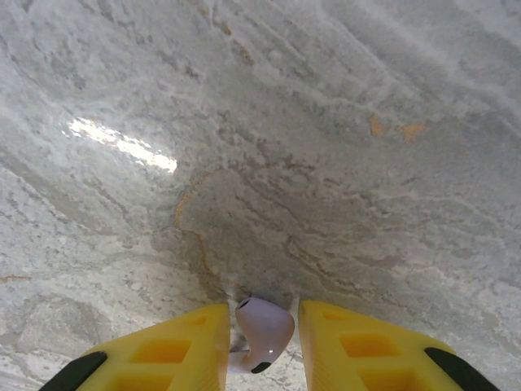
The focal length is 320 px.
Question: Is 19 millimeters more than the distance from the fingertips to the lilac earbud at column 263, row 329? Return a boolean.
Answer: True

